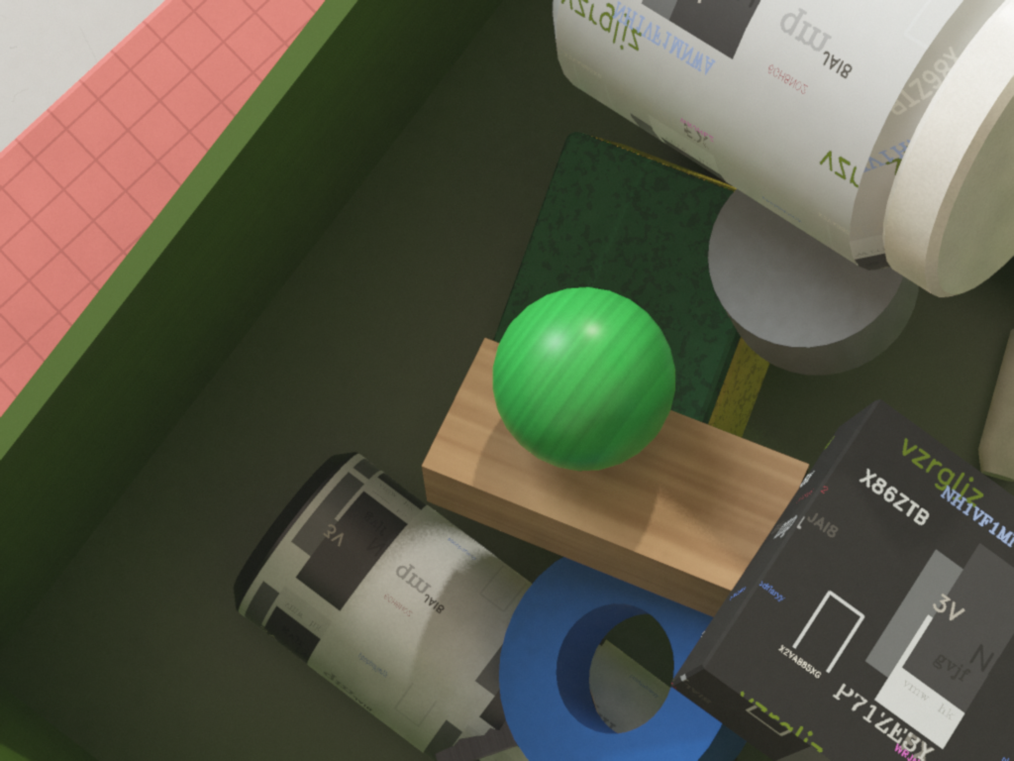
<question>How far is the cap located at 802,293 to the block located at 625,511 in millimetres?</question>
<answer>roughly 69 mm</answer>
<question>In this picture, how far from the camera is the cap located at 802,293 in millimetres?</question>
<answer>692 mm.</answer>
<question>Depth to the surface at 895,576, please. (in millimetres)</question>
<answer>Roughly 646 mm from the viewpoint.</answer>
